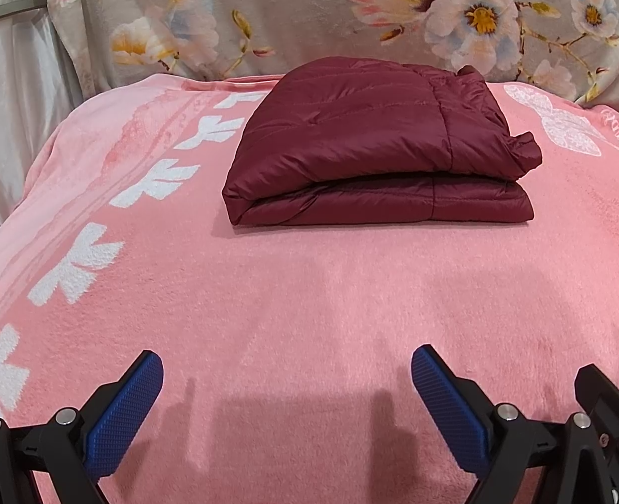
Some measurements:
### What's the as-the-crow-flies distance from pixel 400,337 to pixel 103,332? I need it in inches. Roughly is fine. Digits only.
8

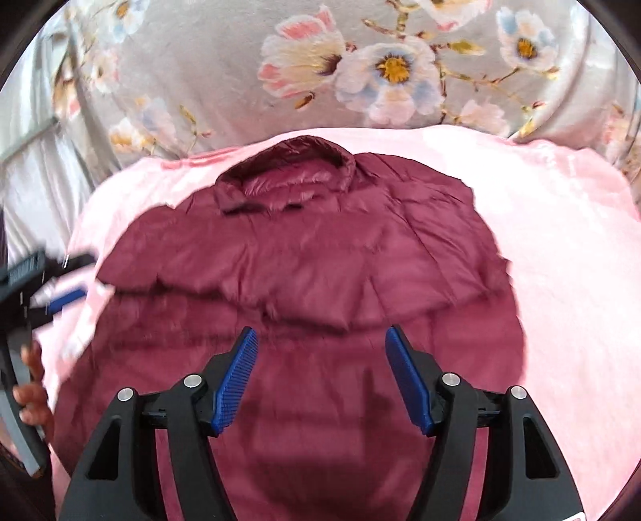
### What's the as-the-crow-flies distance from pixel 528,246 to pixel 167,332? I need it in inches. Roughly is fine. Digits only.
16

